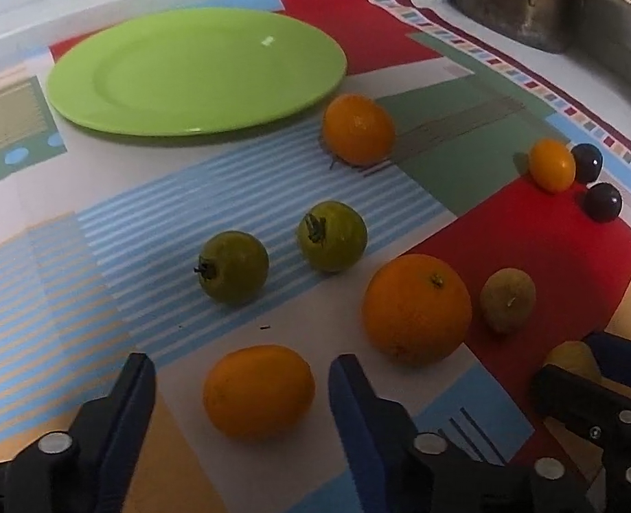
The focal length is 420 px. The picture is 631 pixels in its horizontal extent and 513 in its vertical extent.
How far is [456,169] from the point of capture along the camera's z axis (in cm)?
24.3

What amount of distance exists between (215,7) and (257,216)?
11.15 inches

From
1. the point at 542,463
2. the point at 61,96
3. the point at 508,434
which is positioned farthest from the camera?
the point at 61,96

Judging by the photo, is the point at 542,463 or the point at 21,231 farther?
the point at 21,231

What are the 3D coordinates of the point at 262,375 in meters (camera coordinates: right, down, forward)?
(-0.015, 0.035, 0.119)

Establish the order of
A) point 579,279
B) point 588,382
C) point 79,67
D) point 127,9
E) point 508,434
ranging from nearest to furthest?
point 588,382, point 508,434, point 579,279, point 79,67, point 127,9

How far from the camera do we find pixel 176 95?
0.254 meters

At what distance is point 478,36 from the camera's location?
44.1 cm

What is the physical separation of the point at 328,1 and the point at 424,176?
0.301m

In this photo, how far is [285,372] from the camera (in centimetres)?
12.2

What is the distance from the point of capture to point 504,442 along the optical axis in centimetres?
14.0

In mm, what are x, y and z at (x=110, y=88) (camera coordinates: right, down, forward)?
(-138, -118, 252)

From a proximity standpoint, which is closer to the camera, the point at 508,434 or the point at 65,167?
the point at 508,434

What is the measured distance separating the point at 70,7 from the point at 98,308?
303 mm

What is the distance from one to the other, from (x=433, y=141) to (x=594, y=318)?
145 mm

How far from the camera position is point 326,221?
0.548 feet

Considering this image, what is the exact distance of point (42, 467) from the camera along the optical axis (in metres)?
0.059

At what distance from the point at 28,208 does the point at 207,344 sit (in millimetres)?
127

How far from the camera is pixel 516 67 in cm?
38.8

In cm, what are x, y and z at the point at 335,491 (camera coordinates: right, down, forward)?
(0.9, 7.6, 12.3)

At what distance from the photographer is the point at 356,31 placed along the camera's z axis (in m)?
0.373

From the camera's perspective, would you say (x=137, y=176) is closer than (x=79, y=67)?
Yes

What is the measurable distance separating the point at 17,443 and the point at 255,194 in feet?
0.510
